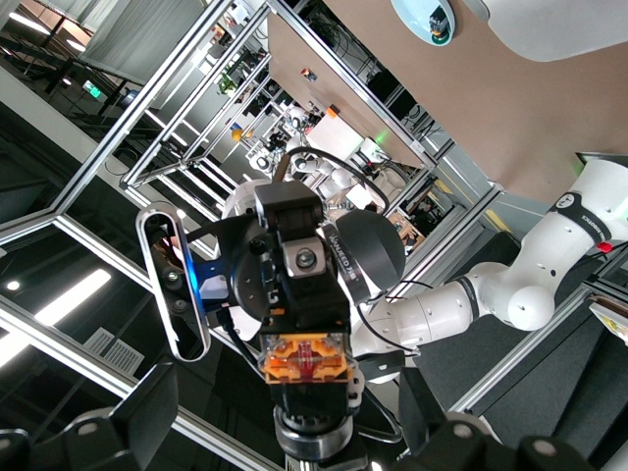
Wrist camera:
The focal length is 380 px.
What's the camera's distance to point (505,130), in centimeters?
The camera is 103.2 cm from point (505,130).
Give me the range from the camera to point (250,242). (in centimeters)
I'd say 29.7 cm.
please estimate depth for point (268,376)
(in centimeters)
I'd say 24.1 cm.
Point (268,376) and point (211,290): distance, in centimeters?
Around 11.0 cm.
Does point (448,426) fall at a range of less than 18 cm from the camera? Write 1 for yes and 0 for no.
1
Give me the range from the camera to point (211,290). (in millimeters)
Looks like 324 mm.
